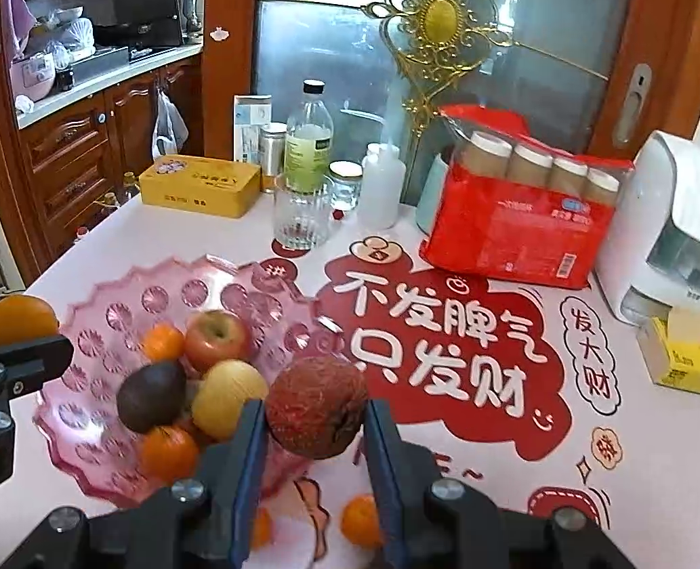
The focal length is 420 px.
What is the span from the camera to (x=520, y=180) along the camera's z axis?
1.635 feet

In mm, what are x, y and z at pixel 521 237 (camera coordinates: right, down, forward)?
(239, -66, 540)

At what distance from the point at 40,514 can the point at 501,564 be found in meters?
0.370

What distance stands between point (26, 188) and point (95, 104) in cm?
47.7

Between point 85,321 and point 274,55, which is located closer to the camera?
point 85,321

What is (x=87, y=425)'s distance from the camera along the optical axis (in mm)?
280

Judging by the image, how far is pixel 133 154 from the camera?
1578mm

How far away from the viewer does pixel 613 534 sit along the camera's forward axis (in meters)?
0.302

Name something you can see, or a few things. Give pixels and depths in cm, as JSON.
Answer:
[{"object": "wrinkled dark red fruit", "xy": [316, 406], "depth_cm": 11.0}]

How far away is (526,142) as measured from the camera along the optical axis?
494 millimetres

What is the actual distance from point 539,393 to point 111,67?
1.768 metres

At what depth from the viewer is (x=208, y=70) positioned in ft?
2.088

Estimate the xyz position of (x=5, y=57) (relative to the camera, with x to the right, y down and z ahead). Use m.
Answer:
(-0.914, -0.642, 0.703)

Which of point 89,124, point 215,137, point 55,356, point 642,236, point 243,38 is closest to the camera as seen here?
point 55,356

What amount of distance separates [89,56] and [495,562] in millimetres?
1788

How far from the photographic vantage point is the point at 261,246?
1.851 feet

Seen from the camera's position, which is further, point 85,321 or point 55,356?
point 85,321

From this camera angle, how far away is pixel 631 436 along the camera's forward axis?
399 mm
